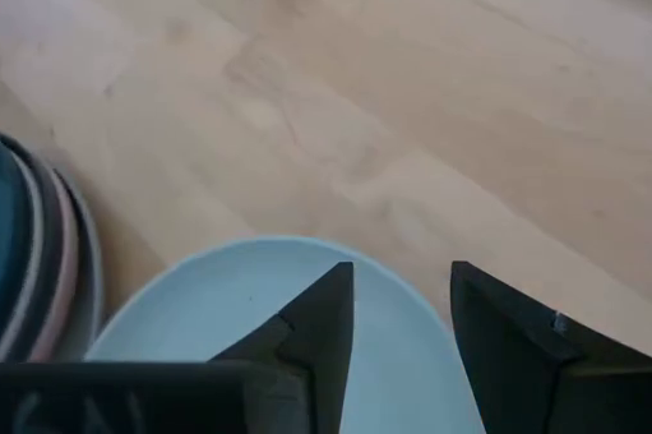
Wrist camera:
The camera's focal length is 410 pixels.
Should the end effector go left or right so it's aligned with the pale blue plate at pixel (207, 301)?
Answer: Left.
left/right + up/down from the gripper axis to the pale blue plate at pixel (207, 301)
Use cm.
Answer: Left by 8.6cm; down by 6.1cm.
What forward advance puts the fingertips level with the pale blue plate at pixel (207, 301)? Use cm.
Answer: 7.9cm.
